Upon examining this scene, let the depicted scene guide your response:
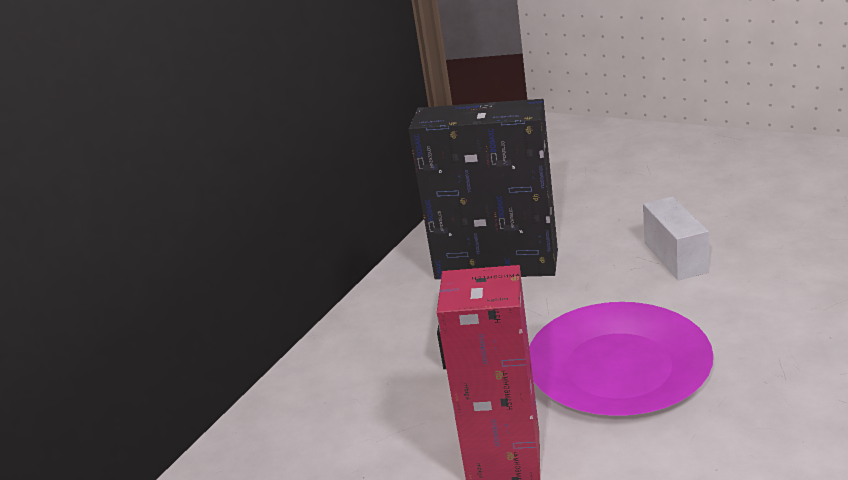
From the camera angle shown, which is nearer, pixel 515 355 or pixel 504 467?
pixel 515 355

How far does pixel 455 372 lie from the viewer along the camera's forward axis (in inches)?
33.99

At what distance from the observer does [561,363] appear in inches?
41.71

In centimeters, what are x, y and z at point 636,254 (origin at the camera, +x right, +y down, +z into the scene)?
(27.3, 1.9, 123.6)

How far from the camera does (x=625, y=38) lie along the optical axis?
1.52m

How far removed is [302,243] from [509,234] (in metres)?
0.46

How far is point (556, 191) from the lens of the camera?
1414 millimetres

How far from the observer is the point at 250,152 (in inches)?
55.28

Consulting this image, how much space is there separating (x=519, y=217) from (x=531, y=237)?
32mm

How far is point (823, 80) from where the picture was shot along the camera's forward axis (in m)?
1.40

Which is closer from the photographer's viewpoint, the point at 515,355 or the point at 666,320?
the point at 515,355

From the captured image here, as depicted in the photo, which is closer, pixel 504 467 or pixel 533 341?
pixel 504 467

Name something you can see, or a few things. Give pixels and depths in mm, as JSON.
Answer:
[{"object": "box", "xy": [490, 372], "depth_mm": 860}]

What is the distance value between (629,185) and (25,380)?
846 mm

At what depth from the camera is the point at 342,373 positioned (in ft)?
3.65

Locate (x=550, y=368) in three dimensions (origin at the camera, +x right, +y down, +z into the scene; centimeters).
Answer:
(13.8, 14.0, 104.7)

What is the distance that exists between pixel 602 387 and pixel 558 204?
0.42m

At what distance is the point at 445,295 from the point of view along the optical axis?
33.50 inches
